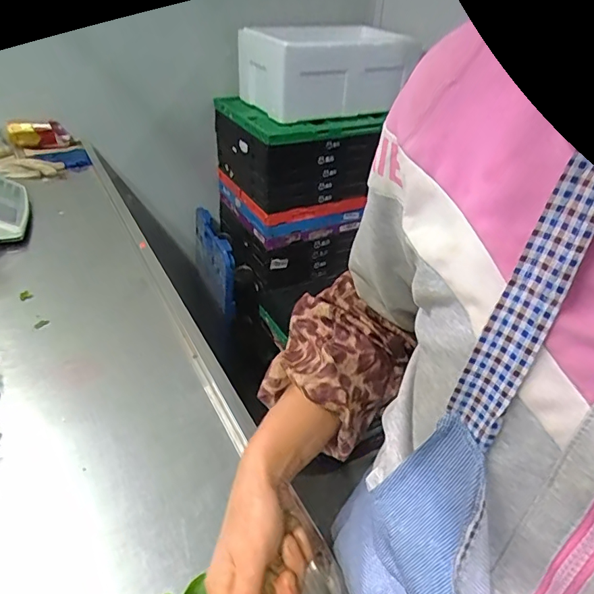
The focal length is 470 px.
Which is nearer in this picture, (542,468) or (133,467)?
(542,468)

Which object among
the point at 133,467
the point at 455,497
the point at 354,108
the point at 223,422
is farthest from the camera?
the point at 354,108

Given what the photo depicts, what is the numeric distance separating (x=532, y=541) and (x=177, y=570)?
0.342m

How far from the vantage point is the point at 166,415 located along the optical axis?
0.600m

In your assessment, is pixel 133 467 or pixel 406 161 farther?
pixel 133 467

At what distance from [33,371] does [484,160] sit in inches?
24.64

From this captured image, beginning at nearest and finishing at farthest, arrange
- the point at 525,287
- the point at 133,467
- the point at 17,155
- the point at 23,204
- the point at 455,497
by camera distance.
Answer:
the point at 525,287, the point at 455,497, the point at 133,467, the point at 23,204, the point at 17,155

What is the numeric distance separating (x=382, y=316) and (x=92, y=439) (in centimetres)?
37.0

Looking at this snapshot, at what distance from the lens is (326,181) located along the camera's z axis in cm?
135.5

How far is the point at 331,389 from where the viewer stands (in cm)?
37.9

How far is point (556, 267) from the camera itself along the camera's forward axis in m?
0.186

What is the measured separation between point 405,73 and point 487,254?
1.303 meters

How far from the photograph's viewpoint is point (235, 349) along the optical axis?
1.520m

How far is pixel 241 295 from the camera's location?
4.836 ft

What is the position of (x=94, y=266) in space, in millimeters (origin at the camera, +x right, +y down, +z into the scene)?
(-447, -68, 1048)

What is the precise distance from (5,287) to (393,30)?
1.176 metres

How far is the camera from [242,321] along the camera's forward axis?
1508 millimetres

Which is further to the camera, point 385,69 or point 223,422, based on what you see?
point 385,69

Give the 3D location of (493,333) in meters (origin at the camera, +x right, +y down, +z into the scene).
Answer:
(0.086, 0.016, 0.208)

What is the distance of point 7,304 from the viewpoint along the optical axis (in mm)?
757

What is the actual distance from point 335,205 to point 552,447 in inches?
50.39

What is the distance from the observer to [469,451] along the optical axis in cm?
22.2

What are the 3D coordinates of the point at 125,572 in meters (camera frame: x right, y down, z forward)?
(-0.157, 0.251, 0.432)
